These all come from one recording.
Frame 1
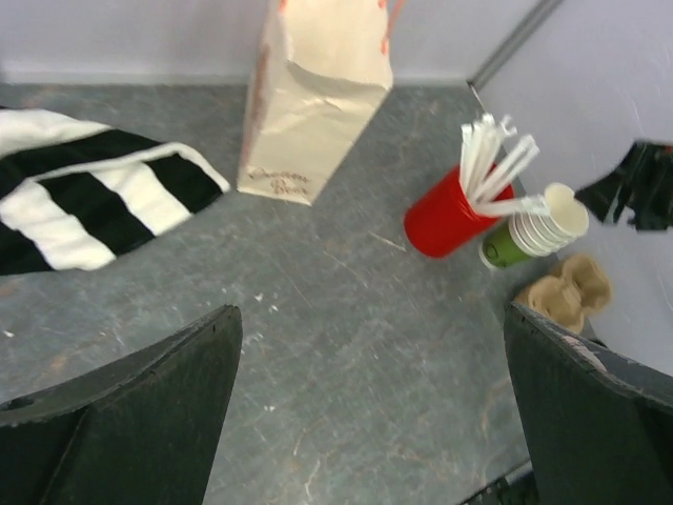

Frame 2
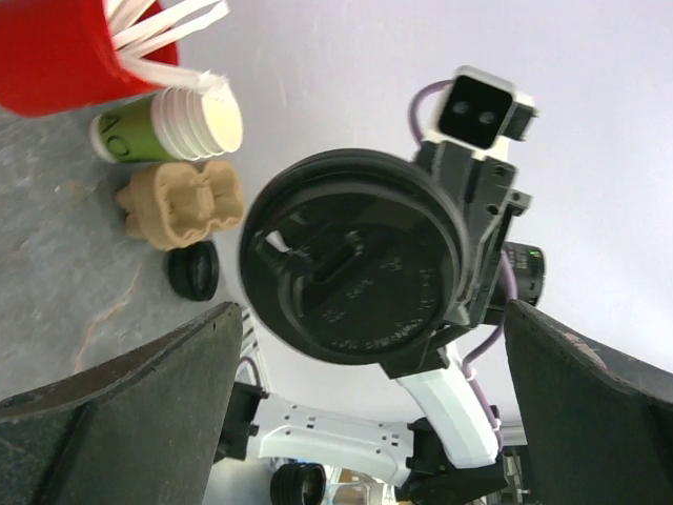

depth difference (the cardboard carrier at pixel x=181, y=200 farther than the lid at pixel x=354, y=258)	471 mm.
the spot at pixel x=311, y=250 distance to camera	166 mm.
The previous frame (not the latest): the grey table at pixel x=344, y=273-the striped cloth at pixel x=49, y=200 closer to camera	The striped cloth.
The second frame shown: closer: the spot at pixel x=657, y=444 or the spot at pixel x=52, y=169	The spot at pixel x=657, y=444.
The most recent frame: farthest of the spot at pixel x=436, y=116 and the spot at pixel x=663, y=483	The spot at pixel x=436, y=116.
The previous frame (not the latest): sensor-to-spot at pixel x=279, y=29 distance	472 mm.
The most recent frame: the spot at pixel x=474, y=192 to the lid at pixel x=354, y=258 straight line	121 mm.
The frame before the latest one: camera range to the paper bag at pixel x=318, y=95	493 mm.
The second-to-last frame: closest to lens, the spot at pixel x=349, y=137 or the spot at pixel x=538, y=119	The spot at pixel x=349, y=137.
